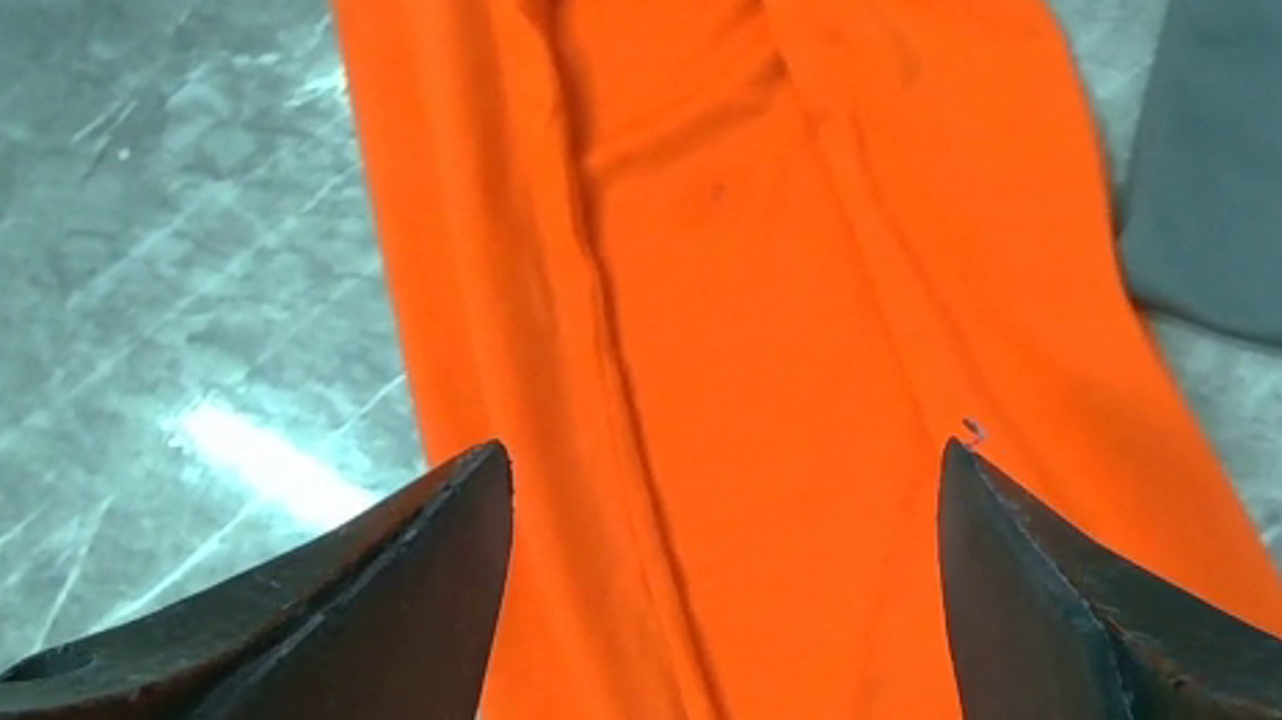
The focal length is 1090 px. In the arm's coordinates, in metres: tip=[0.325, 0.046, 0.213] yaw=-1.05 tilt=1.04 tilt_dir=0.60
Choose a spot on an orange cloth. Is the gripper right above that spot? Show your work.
Orange cloth: at (740, 194)
Spot straight below the gripper: (837, 497)
Offset right in the image ~ -0.031 m
Offset up in the image ~ 0.099 m
Image right, in the arm's axes = (cos(yaw), sin(yaw)) = (cos(-1.05), sin(-1.05)) = (0.498, -0.867)
Image up, in the arm's axes = (-sin(yaw), cos(yaw)) = (0.867, 0.498)
Move = offset right * image right + offset up * image up = -0.031 * (0.498, -0.867) + 0.099 * (0.867, 0.498) = (0.070, 0.076) m
Goal = tip + move = (0.325, 0.046) + (0.070, 0.076) = (0.395, 0.122) m
Distance to move = sqrt(0.070**2 + 0.076**2) = 0.103 m
Lined up (within 0.02 m)? 0.103 >= 0.02, so no
